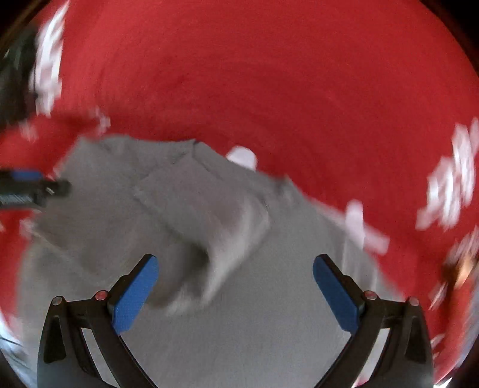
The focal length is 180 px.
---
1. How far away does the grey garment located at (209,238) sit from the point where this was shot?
roughly 18.7 cm
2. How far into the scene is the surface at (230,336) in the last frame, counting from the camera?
roughly 15.4 cm
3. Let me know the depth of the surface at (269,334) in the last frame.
roughly 16.1 cm
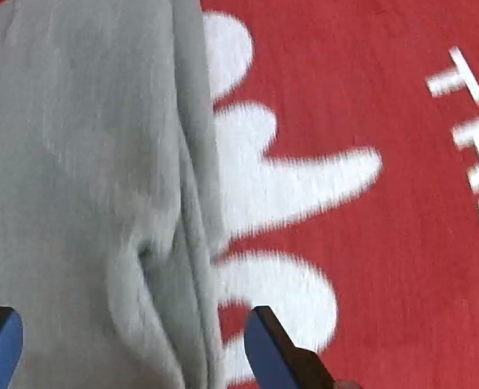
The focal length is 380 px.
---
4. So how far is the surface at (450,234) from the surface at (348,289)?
roughly 5.6 cm
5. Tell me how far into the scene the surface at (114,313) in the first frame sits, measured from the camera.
roughly 5.6 cm
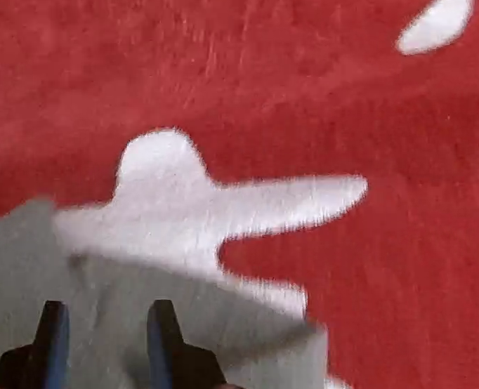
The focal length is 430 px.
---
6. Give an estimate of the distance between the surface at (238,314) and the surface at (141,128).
roughly 8.6 cm
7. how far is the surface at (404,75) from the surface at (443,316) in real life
roughly 11.0 cm
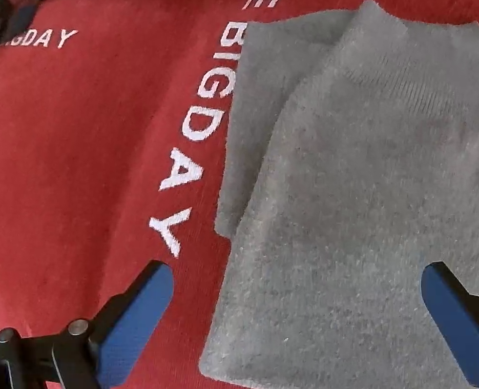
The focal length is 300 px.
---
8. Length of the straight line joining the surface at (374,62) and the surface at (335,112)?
roughly 4.2 cm
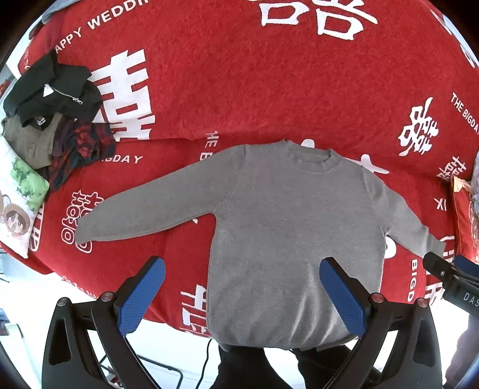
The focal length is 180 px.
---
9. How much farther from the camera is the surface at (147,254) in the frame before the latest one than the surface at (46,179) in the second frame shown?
5.0 cm
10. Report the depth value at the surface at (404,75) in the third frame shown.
roughly 18.4 cm
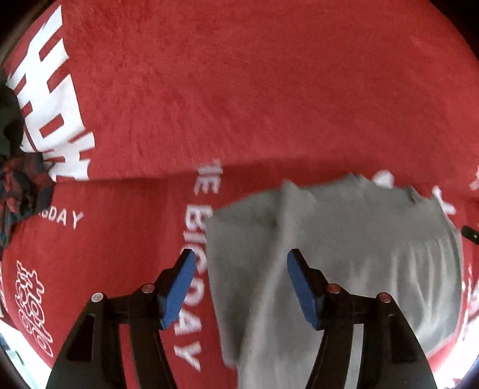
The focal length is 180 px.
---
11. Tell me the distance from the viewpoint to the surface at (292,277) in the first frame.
roughly 19.3 cm
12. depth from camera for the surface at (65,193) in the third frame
roughly 18.8 cm
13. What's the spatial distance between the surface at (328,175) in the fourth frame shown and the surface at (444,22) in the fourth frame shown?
roughly 18.2 cm
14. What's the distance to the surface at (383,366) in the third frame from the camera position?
roughly 17.4 cm
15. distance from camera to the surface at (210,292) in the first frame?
roughly 16.9 cm
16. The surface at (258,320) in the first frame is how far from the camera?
roughly 16.6 cm
